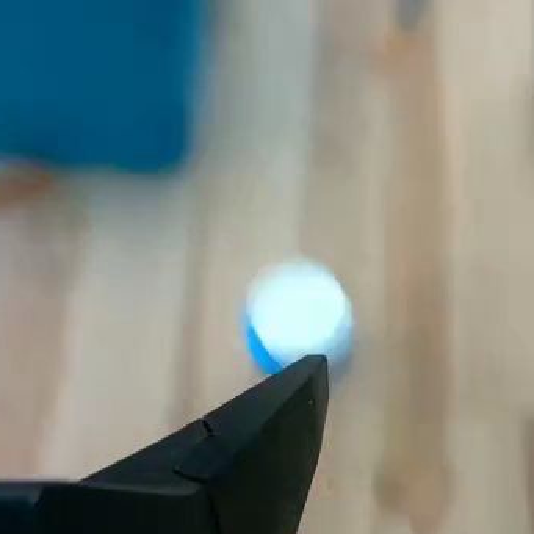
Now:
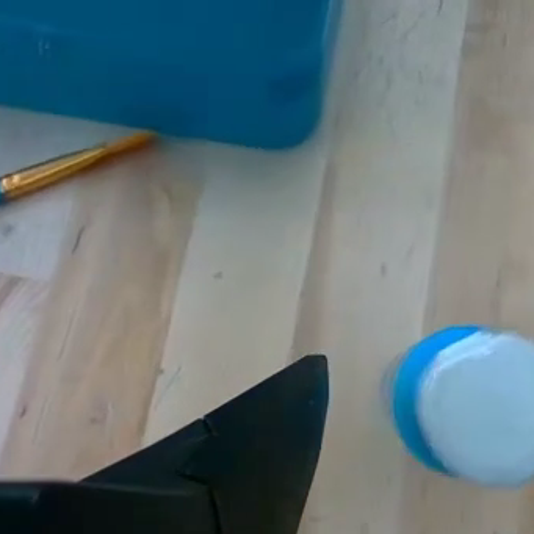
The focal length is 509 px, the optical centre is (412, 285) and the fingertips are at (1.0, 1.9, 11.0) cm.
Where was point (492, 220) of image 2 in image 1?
[341, 223]
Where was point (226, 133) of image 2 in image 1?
[109, 163]
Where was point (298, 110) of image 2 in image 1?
[170, 138]
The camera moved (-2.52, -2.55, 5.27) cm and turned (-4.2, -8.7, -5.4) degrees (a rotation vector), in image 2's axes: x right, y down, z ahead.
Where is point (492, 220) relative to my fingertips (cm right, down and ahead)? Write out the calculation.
Match in image 1: (341, 223)
Lens distortion: small
Corrected for the turn = (341, 223) rotated by (4.2, 8.7, 5.4) degrees = (426, 183)
Shift in x = 426 - 492 = -66 px
Pixels from centre = 426 - 412 = 14 px
Depth = (focal length × move right - pixels from centre × move ahead) / shift = (509 × (-2.52) - 14 × 5.27) / (-66) = (-1282.68 - 73.78) / (-66) = -1356.46 / (-66) = 20.6 cm
Right of the camera = (x - centre x) × depth / focal length = (492 - 412) × 20.6 / 509 = 3.2 cm
Down from the camera = (y - centre y) × depth / focal length = (220 - 285) × 20.6 / 509 = -2.6 cm
Offset = (right, down, depth) - fingertips = (3.2, -2.6, 20.6) - (1.0, 1.9, 11.0) = (2.2, -4.5, 9.6) cm
Between the fingers? no
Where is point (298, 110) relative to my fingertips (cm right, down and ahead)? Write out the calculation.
Match in image 1: (170, 138)
Lens distortion: small, but the shift is too small to rely on once the turn is undone
Depth ≈ 17.5 cm
Right of the camera = (x - centre x) × depth / focal length = (298 - 412) × 17.5 / 509 = -3.9 cm
Down from the camera = (y - centre y) × depth / focal length = (110 - 285) × 17.5 / 509 = -6.0 cm
Offset = (right, down, depth) - fingertips = (-3.9, -6.0, 17.5) - (1.0, 1.9, 11.0) = (-4.9, -7.9, 6.5) cm
Between the fingers? no
